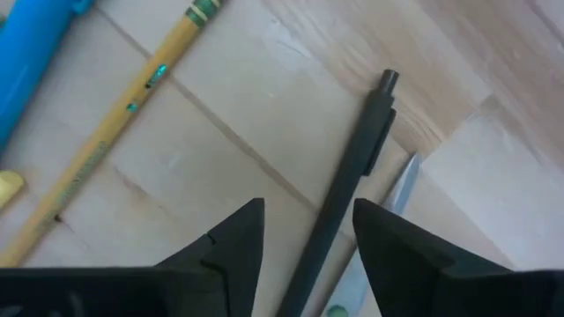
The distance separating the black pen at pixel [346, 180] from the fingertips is 0.025 m.
